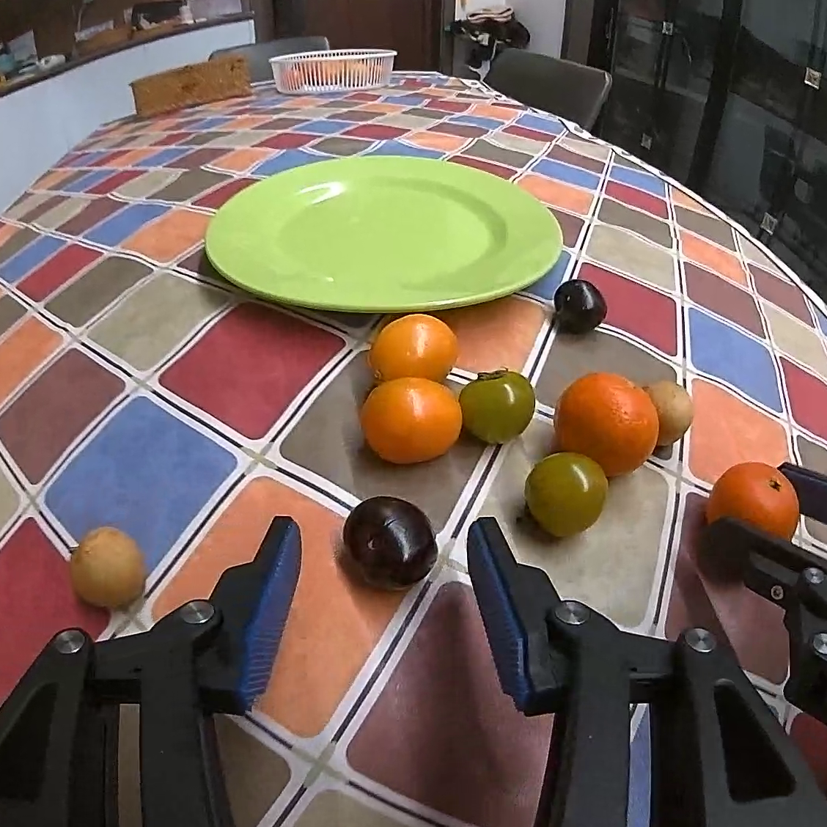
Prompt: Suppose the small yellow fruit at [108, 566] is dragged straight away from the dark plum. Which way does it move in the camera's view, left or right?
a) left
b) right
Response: a

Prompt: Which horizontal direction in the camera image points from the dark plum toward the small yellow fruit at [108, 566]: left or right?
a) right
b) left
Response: b

